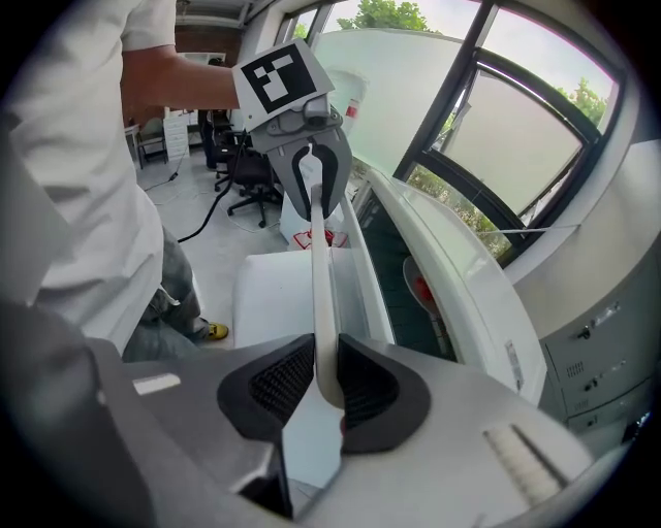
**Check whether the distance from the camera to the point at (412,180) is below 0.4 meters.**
no

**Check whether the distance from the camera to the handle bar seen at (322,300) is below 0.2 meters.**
yes

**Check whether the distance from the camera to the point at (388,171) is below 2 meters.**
yes

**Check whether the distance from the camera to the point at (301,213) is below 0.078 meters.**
no

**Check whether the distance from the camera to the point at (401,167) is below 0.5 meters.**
no

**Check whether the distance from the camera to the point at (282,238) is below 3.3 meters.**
yes

